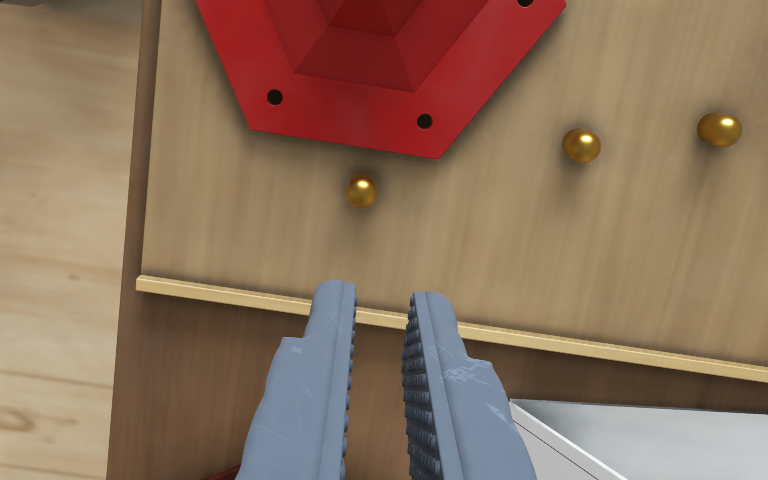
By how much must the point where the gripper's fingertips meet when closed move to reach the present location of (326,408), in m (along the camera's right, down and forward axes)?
(-0.009, 0.006, -0.078)

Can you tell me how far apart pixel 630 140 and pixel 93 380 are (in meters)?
1.128

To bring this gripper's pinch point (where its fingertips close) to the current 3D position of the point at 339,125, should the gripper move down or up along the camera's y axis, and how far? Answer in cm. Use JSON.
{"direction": "up", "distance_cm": 8.9}

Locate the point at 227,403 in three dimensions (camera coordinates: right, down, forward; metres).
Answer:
(-0.102, 0.106, 0.462)

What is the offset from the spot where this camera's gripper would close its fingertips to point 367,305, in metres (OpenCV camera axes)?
(-0.009, 0.016, 0.231)

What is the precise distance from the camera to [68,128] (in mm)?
1157

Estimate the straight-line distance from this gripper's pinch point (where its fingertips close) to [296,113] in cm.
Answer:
22.0

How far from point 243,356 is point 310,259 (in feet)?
0.266

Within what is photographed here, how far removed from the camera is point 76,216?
3.919ft

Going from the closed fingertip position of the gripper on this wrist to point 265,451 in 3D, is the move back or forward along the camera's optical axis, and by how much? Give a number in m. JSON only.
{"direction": "back", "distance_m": 0.093}

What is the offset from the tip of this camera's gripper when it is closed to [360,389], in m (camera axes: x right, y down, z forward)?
(-0.014, 0.072, 0.254)

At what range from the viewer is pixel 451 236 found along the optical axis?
42.7 centimetres

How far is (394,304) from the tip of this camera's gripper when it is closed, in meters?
0.232

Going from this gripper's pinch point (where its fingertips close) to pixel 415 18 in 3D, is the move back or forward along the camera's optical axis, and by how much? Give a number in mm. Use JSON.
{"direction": "forward", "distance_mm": 170}

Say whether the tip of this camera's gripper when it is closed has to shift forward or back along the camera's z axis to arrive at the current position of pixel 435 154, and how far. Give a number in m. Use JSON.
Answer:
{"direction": "forward", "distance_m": 0.199}

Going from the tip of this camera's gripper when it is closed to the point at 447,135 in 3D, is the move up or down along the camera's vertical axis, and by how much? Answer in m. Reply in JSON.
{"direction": "up", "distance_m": 0.084}

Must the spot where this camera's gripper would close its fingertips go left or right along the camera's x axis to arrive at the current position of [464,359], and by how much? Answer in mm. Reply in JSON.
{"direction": "right", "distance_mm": 19}

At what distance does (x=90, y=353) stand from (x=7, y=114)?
0.427m

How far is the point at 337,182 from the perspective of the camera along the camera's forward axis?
41.8 centimetres

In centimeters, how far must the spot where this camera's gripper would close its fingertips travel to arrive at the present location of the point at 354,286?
1.5
